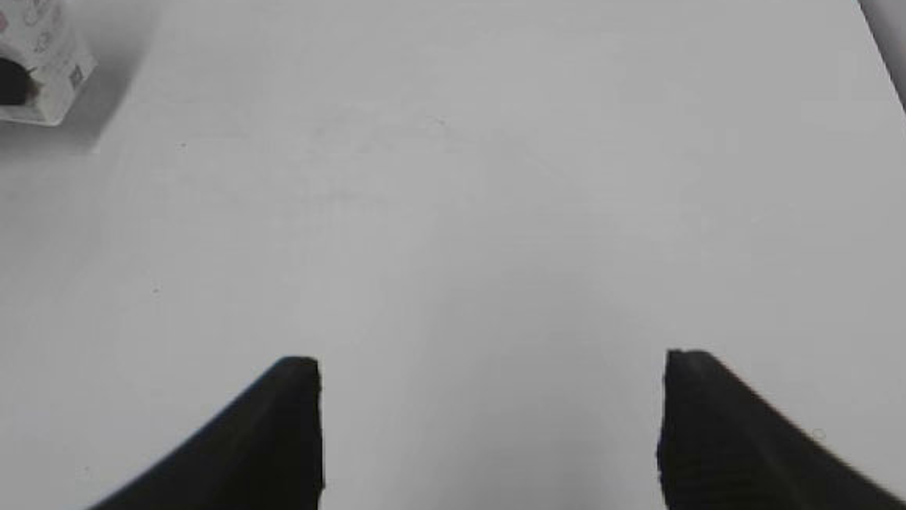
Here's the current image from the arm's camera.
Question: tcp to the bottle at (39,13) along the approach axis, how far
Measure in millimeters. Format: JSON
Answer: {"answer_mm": 319}

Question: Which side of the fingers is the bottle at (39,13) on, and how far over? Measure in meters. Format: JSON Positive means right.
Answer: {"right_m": -0.229}

